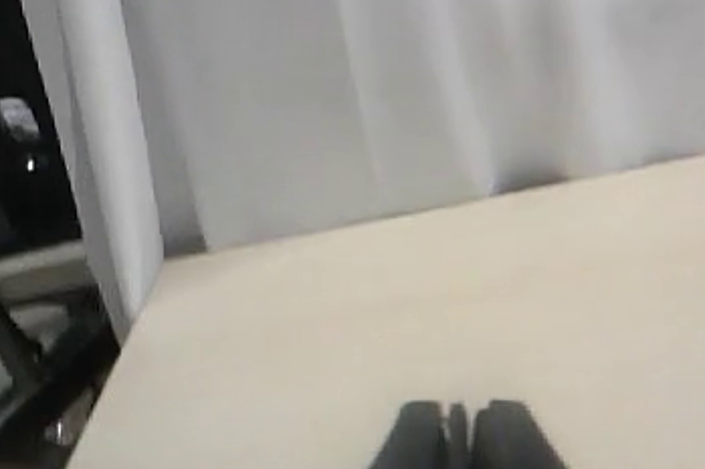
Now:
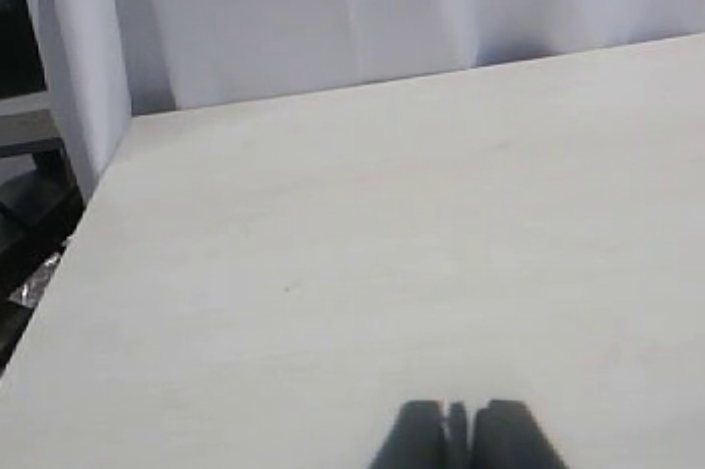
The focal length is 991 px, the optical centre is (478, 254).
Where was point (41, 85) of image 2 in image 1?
[77, 235]
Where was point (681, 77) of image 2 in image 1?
[693, 197]
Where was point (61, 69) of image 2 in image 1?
[96, 217]
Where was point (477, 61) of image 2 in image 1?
[494, 189]
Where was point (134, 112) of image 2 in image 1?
[166, 255]
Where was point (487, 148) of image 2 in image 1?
[507, 275]
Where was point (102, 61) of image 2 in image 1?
[135, 210]
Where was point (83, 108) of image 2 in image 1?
[117, 255]
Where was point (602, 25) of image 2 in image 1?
[614, 150]
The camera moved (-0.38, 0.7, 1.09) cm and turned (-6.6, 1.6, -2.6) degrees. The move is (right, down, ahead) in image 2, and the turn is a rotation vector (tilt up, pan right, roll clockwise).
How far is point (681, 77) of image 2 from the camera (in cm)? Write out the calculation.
In image 1: (693, 197)
Lens distortion: small
Without the rotation = (693, 197) rotated by (6.6, -1.6, 2.6) degrees = (672, 91)
Disparity in y = 91 - 77 = 14 px
Pixels from centre = 91 - 254 = -163 px
Depth = (focal length * move down - pixels from centre * move ahead) / disparity = (991 * 0.7 - (-163) * 1.09) / 14 = (693.7 - (-177.67)) / 14 = 871.37 / 14 = 62.2 cm
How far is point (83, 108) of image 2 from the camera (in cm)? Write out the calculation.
In image 1: (117, 255)
Lens distortion: small
Without the rotation = (117, 255) rotated by (6.6, -1.6, 2.6) degrees = (85, 122)
Disparity in y = 122 - 108 = 14 px
Pixels from centre = 122 - 254 = -132 px
Depth = (focal length * move down - pixels from centre * move ahead) / disparity = (991 * 0.7 - (-132) * 1.09) / 14 = (693.7 - (-143.88)) / 14 = 837.58 / 14 = 59.8 cm
